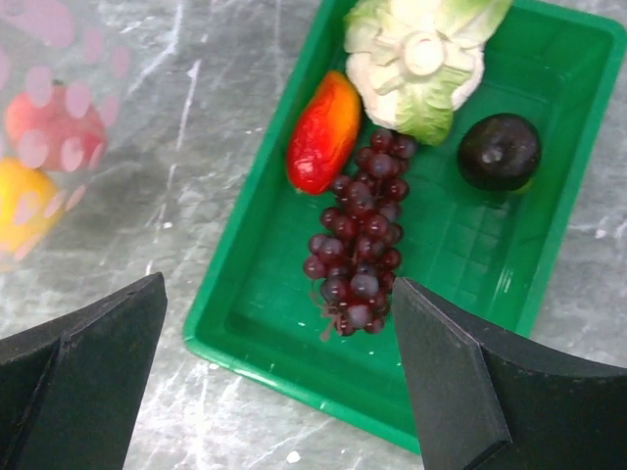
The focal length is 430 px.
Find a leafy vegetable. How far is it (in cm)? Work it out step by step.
Position in the image: (415, 39)
Endpoints: (347, 72), (482, 72)
Span in pixels = 482 - 347 = 135 px
True span ~ 11.0 cm
Depth = focal length * true span / span in pixels = 430 * 11.0 / 135 = 35.0 cm
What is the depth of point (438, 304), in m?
0.11
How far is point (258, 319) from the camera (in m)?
0.39
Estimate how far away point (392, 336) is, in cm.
37.8
